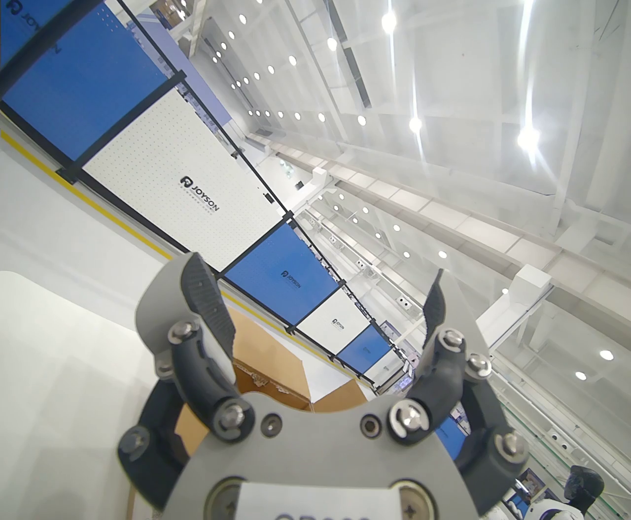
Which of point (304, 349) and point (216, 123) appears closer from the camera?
point (216, 123)

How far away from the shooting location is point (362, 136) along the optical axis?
5943mm

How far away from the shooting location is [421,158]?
5171 millimetres

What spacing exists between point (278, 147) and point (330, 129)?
1.804m

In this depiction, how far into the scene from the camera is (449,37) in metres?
3.230

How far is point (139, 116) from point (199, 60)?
7328 millimetres

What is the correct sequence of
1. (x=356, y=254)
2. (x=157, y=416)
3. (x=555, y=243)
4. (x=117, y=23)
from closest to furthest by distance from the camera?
1. (x=157, y=416)
2. (x=117, y=23)
3. (x=555, y=243)
4. (x=356, y=254)

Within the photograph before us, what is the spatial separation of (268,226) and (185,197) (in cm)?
84.9

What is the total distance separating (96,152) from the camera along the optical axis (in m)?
1.670

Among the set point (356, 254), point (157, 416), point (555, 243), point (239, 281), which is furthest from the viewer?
point (356, 254)

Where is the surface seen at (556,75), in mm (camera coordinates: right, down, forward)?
(3025, -2387, 2628)

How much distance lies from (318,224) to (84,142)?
19.739 feet

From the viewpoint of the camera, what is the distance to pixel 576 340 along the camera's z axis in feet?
14.984

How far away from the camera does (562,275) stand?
12.045 ft

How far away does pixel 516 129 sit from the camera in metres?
3.475

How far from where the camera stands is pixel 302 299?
334.1cm

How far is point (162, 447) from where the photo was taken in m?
0.063

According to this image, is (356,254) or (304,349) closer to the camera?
(304,349)

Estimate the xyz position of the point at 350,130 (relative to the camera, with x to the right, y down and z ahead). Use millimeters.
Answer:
(755, -3375, 6084)

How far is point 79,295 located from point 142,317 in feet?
5.221

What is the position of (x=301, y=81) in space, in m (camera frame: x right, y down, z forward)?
(-0.520, -4.607, 5.933)

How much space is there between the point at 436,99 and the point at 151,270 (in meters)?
5.013
